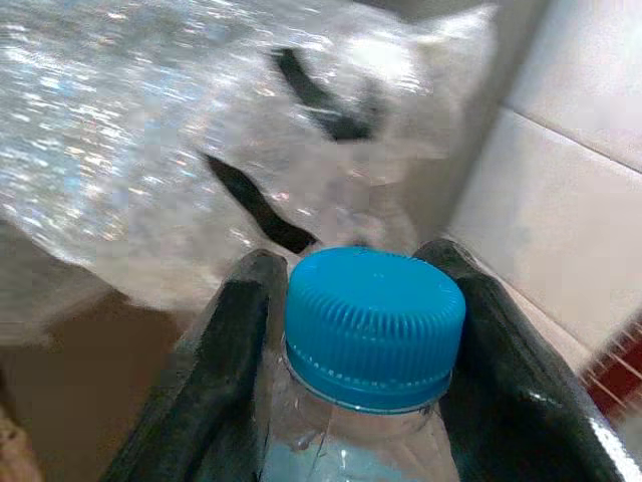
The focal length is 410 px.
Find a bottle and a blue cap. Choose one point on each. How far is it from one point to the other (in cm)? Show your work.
Bottle: at (362, 369), depth ≈ 6.2 cm
Blue cap: at (375, 316), depth ≈ 6.1 cm
Offset across the image ≈ 0.8 cm
Depth offset = 6.2 - 6.1 = 0.1 cm
Total distance = √(offset across the image² + depth offset²) = √(0.8² + 0.1²) = 0.8 cm
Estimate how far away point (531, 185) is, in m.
0.585
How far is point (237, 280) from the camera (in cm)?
7.5
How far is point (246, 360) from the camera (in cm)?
5.8
